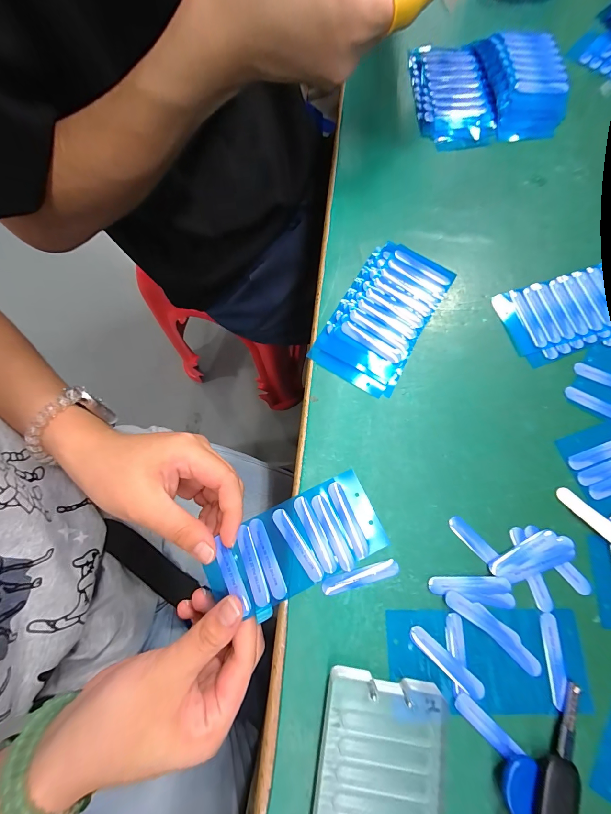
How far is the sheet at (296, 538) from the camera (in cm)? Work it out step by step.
Edge pixels: (213, 595), (371, 503)
True size ≈ 12.1 cm
Apparent size = √((371 − 213)² + (595 − 503)²) = 183 px
Focal length ≈ 310 px
Distance = focal length × true size / apparent size = 310 × 12.1 / 183 = 20.5 cm
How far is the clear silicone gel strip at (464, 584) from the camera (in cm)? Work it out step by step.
Edge pixels: (427, 586), (510, 585)
True size ≈ 5.3 cm
Apparent size = √((510 − 427)² + (586 − 585)²) = 83 px
Distance = focal length × true size / apparent size = 310 × 5.3 / 83 = 19.8 cm
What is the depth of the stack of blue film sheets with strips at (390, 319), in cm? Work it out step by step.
Edge pixels: (416, 253), (345, 380)
True size ≈ 11.6 cm
Apparent size = √((416 − 345)² + (380 − 253)²) = 145 px
Distance = focal length × true size / apparent size = 310 × 11.6 / 145 = 24.8 cm
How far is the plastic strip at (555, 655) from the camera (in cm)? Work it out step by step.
Edge pixels: (545, 612), (561, 709)
True size ≈ 6.0 cm
Apparent size = √((561 − 545)² + (709 − 612)²) = 98 px
Distance = focal length × true size / apparent size = 310 × 6.0 / 98 = 19.0 cm
